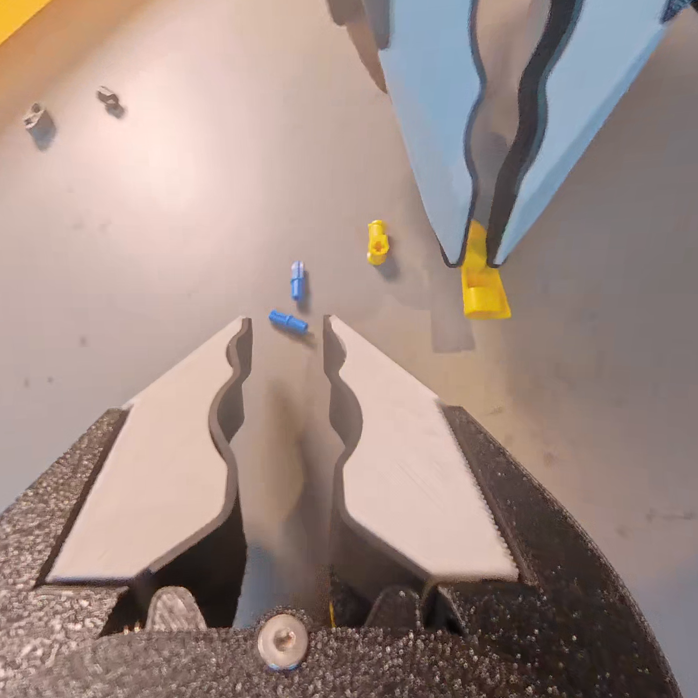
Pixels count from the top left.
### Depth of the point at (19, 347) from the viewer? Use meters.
approximately 0.164 meters

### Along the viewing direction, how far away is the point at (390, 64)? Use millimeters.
approximately 115 millimeters

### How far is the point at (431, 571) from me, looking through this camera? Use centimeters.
approximately 6.4 centimeters

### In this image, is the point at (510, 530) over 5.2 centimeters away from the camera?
yes

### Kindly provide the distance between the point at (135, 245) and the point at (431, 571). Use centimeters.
approximately 17.4 centimeters

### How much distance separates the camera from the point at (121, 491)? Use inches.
approximately 2.8 inches

